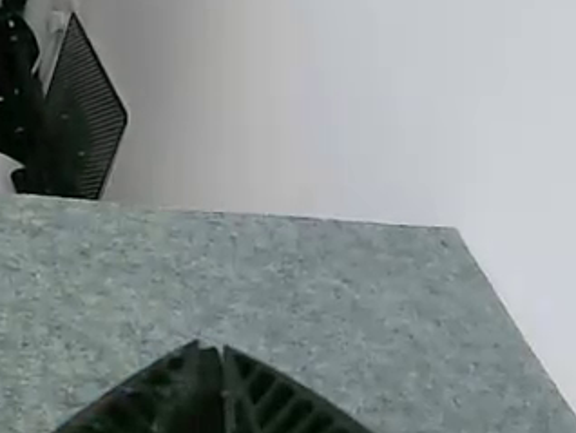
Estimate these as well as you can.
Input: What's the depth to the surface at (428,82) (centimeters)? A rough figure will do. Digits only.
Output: 59
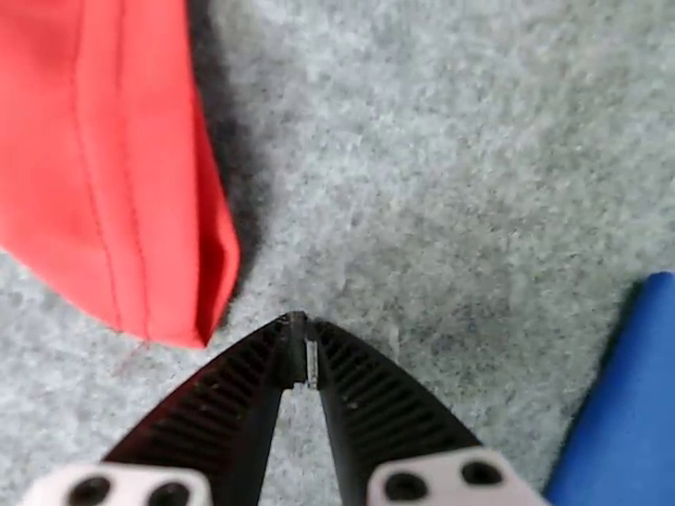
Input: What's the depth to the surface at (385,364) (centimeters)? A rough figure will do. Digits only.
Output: 10
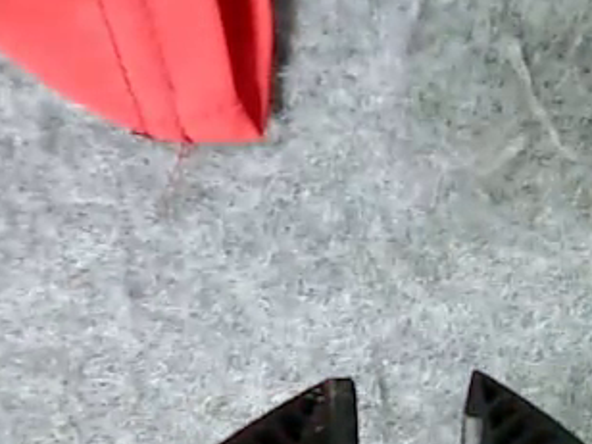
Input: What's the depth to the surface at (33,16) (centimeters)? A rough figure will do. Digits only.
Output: 14
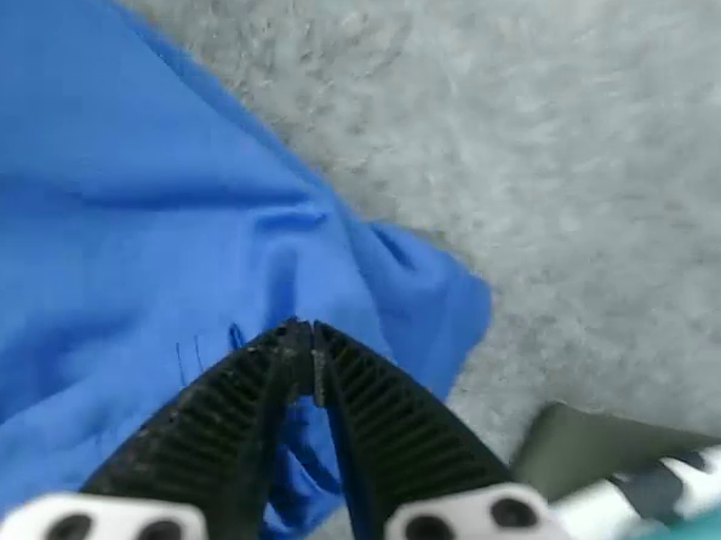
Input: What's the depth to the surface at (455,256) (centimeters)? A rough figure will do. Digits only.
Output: 19
